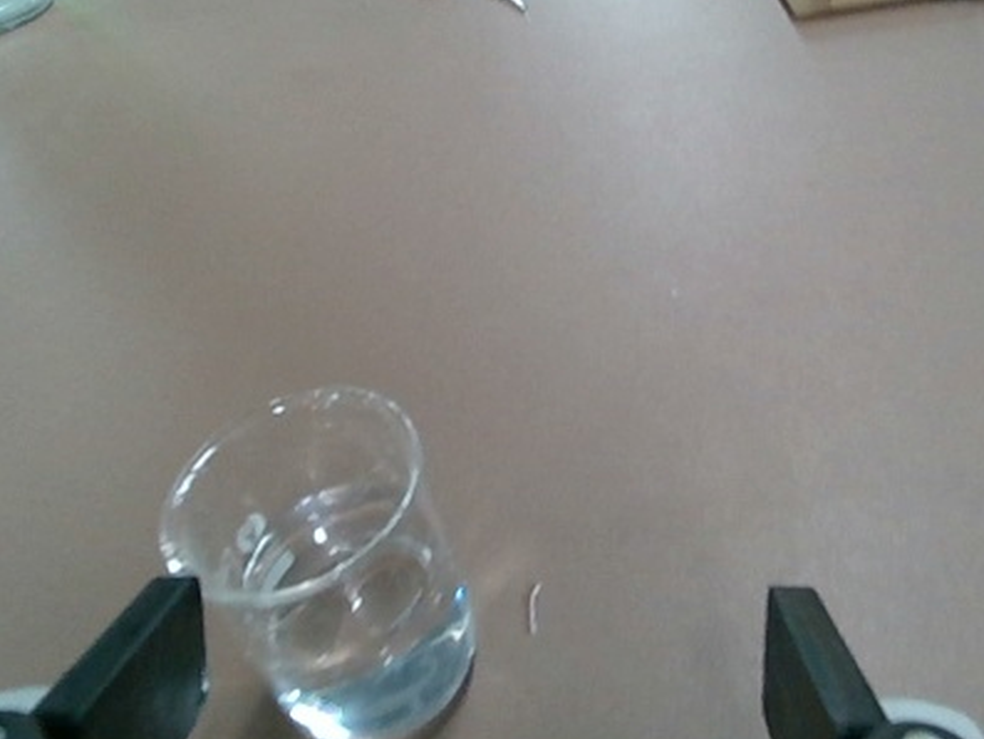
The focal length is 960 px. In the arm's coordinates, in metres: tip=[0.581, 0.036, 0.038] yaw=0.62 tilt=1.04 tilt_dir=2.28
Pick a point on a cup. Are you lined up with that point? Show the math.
Cup: pixel (298, 517)
Going straight down, the gripper lands at: (539, 730)
Offset right in the image ≈ -0.052 m
Offset up in the image ≈ 0.044 m
Image right, in the arm's axes = (cos(yaw), sin(yaw)) = (cos(0.62), sin(0.62)) = (0.814, 0.581)
Image up, in the arm's axes = (-sin(yaw), cos(yaw)) = (-0.581, 0.814)
Move = offset right × image right + offset up × image up = -0.052 × (0.814, 0.581) + 0.044 × (-0.581, 0.814) = (-0.068, 0.006) m
Goal = tip + move = (0.581, 0.036) + (-0.068, 0.006) = (0.513, 0.042) m
Distance to move = √((-0.068)² + 0.006²) = 0.068 m
Lined up (within 0.02 m)? 0.068 ≥ 0.02, so no
